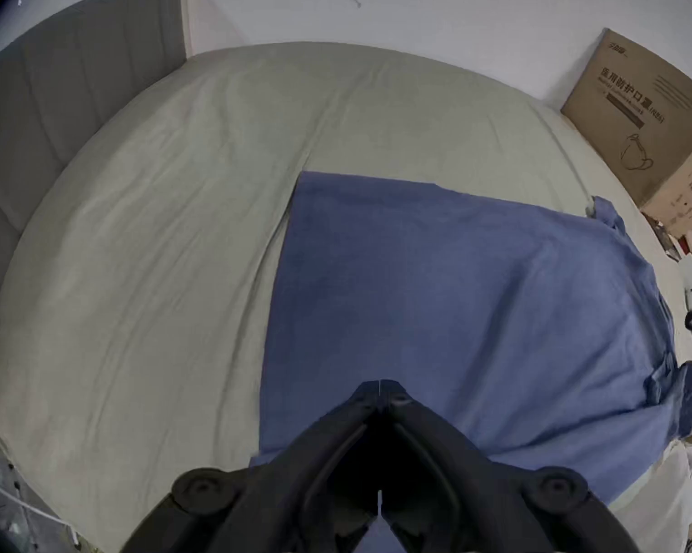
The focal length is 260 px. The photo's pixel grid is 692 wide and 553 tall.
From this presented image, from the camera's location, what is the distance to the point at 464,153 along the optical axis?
322 millimetres

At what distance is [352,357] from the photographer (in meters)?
0.179

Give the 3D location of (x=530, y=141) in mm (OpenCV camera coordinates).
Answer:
(376, -288, 398)

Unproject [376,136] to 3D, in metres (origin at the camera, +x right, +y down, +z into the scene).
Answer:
(0.038, -0.189, 0.316)

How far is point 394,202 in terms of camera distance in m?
0.255

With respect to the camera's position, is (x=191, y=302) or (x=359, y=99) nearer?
(x=191, y=302)

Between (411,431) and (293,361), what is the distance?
0.120 m

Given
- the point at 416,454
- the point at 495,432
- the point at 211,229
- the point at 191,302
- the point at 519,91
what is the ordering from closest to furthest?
1. the point at 416,454
2. the point at 495,432
3. the point at 191,302
4. the point at 211,229
5. the point at 519,91

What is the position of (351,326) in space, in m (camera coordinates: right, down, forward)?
(0.004, 0.037, 0.190)

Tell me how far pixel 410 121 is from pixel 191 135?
332 millimetres

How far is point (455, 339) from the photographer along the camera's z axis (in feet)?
0.621

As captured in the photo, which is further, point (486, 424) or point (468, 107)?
point (468, 107)

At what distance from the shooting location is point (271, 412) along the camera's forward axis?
15.7 cm

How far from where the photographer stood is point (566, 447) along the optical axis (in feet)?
0.459

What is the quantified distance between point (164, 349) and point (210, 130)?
0.302 metres

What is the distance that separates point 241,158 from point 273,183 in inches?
2.67

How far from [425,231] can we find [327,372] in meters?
0.156

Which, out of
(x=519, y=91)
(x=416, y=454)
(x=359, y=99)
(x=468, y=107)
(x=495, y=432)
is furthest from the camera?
(x=519, y=91)

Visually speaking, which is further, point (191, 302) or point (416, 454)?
point (191, 302)

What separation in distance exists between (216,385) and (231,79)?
1.911 feet

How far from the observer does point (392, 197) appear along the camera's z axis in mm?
258

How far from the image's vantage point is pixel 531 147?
1.255ft

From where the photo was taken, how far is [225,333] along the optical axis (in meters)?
0.181
